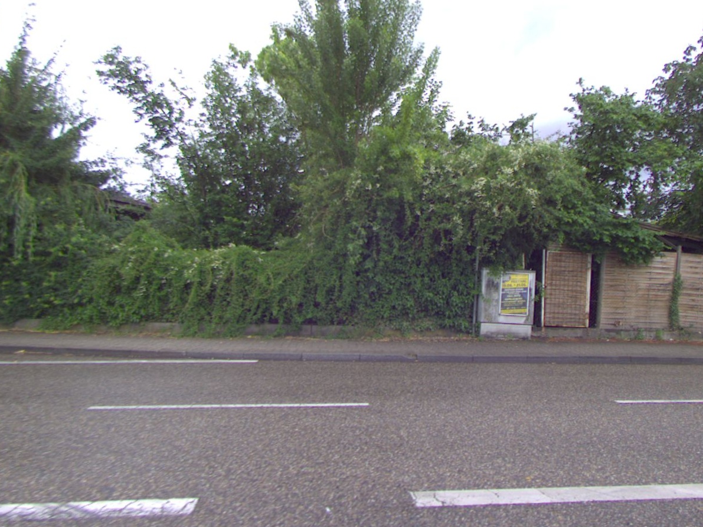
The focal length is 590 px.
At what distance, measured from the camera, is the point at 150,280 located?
12.5 meters

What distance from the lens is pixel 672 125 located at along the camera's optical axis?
1492 cm

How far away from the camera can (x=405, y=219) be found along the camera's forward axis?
12326 millimetres

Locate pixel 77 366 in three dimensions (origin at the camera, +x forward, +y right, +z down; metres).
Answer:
(9.06, -4.18, 1.51)

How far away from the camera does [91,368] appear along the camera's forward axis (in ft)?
28.4

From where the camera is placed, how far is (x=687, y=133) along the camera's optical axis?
1428cm

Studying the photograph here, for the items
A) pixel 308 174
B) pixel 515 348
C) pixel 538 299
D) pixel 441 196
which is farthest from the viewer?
pixel 538 299

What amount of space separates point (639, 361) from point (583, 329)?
7.64 feet

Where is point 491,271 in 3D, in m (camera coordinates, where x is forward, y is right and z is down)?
(12.13, 2.92, 0.16)

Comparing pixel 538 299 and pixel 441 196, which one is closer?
pixel 441 196

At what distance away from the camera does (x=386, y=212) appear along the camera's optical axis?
11.7m

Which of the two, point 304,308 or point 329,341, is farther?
point 304,308

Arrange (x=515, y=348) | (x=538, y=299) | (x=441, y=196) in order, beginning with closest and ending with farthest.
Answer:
(x=515, y=348), (x=441, y=196), (x=538, y=299)

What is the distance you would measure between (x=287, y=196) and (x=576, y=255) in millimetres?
7695

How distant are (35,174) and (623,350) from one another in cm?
1315

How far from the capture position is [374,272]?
1215cm

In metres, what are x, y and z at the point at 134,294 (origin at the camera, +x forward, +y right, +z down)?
(12.22, -4.47, 0.61)

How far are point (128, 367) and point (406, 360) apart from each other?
14.5 feet

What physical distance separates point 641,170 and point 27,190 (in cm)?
1507

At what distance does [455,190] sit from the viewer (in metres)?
11.6

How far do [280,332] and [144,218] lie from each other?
4.53 metres

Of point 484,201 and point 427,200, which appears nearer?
point 484,201

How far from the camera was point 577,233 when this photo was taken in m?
12.5
